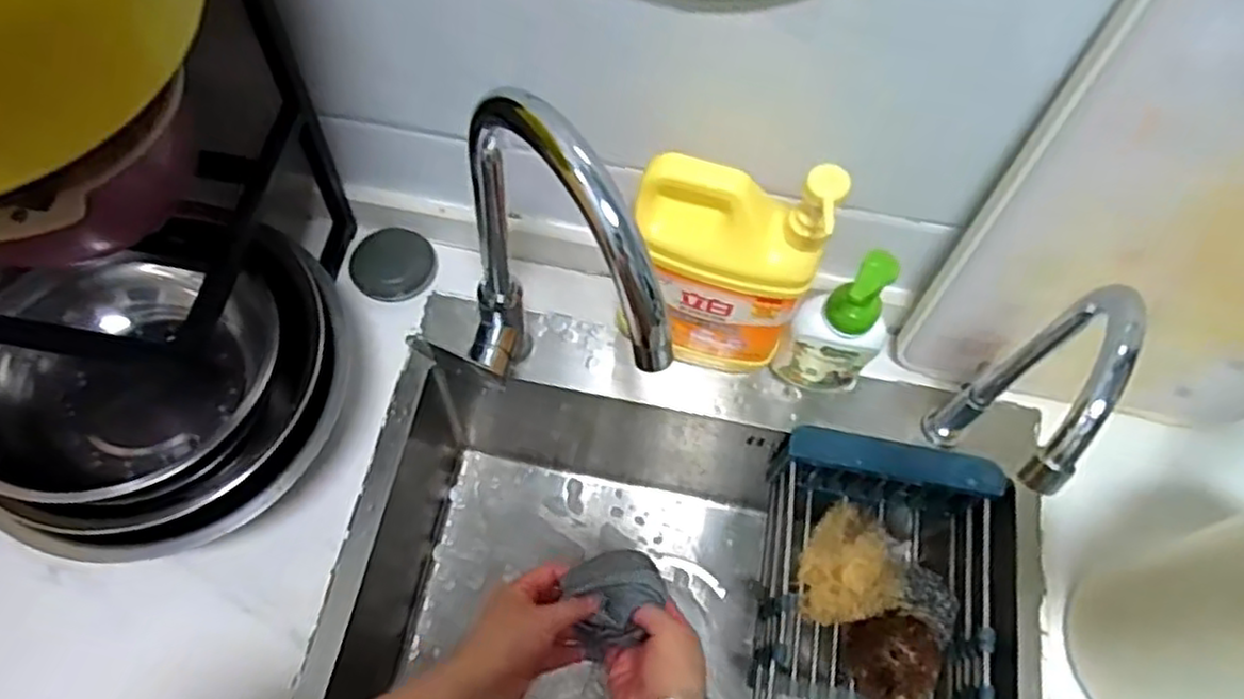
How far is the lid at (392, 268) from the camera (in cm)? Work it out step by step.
Edges: (348, 264), (437, 264)
Real span ~ 8.8 cm
Apparent span = 437 - 348 = 89 px
Focal length ~ 770 px
Depth = focal length * real span / apparent span = 770 * 8.8 / 89 = 76.1 cm
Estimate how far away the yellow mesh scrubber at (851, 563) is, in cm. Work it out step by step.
Edges: (845, 500), (844, 625)
Real span ~ 11.7 cm
Apparent span = sqrt((845 - 844)**2 + (625 - 500)**2) = 125 px
Depth = focal length * real span / apparent span = 770 * 11.7 / 125 = 72.1 cm
